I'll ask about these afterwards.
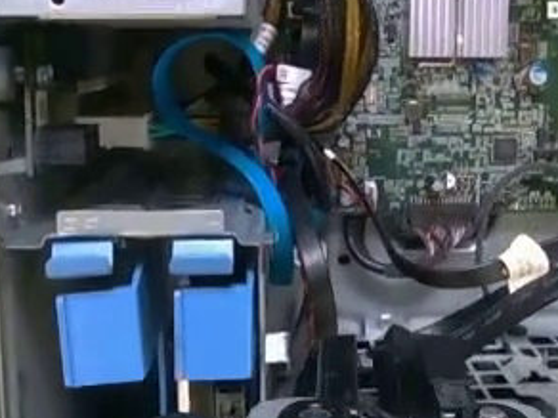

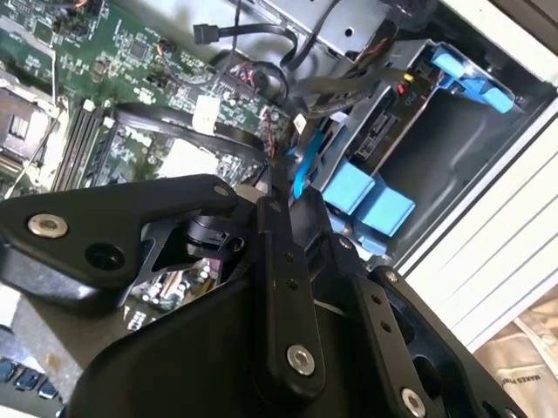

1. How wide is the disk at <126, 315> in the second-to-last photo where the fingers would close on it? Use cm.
2.2 cm.
